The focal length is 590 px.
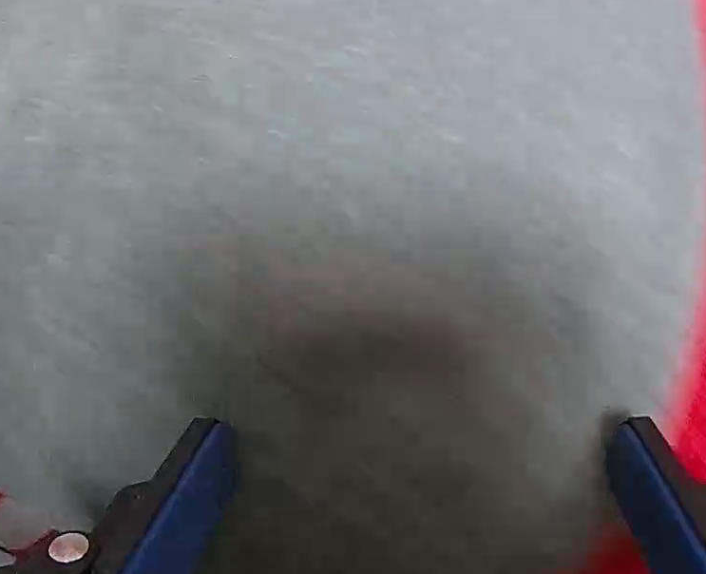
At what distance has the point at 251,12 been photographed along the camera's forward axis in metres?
0.173

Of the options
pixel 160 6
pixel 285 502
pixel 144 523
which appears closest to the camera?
pixel 144 523

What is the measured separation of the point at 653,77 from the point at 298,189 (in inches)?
4.99

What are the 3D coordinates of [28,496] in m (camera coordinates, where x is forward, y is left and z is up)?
(0.122, 0.082, -0.051)

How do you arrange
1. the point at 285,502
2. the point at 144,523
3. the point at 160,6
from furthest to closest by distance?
the point at 160,6
the point at 285,502
the point at 144,523

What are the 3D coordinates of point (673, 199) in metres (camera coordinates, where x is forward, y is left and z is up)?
(0.147, -0.090, 0.025)

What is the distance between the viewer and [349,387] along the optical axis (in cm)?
12.6

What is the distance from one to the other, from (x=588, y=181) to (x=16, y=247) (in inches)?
6.14

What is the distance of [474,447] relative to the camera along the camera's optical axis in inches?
4.73

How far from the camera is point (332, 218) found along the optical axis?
140mm

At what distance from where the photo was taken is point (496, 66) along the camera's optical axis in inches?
6.52

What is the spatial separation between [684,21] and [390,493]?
0.206 m

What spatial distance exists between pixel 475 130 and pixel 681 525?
4.47 inches

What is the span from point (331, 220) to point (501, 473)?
0.071 meters

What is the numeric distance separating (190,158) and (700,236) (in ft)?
0.464

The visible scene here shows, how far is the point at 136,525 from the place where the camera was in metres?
0.082

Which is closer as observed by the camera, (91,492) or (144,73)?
(91,492)

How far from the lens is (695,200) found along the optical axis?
0.148 metres

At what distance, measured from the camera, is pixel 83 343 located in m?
0.131

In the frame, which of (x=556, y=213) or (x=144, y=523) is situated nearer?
(x=144, y=523)

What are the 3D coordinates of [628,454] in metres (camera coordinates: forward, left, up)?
(0.100, -0.052, -0.033)

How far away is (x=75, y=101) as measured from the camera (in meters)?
0.158
